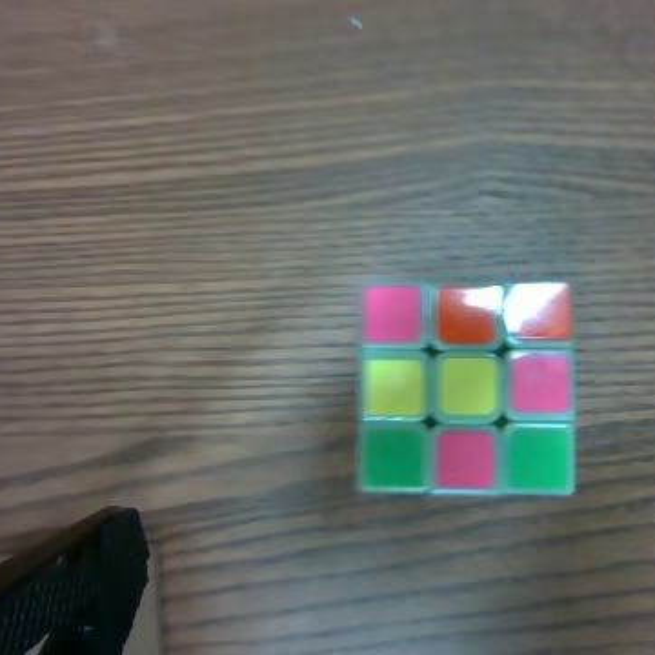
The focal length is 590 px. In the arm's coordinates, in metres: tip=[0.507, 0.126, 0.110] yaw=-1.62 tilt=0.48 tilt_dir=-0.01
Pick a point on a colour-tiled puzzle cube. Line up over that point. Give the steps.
Colour-tiled puzzle cube: pixel (466, 370)
Where the gripper would land: (420, 471)
Error right in the picture ≈ 0.012 m
Error up in the picture ≈ 0.027 m
Picture right, in the arm's axes = (cos(yaw), sin(yaw)) = (cos(-1.62), sin(-1.62)) = (-0.049, -0.999)
Picture up, in the arm's axes = (-sin(yaw), cos(yaw)) = (0.999, -0.049)
Move = error right * picture right + error up * picture up = 0.012 * (-0.049, -0.999) + 0.027 * (0.999, -0.049) = (0.026, -0.013) m
Target = tip + move = (0.507, 0.126) + (0.026, -0.013) = (0.533, 0.113) m
Length of the move = sqrt(0.026^2 + (-0.013)^2) = 0.029 m
Already lined up (within 0.02 m)? 0.029 >= 0.02, so no
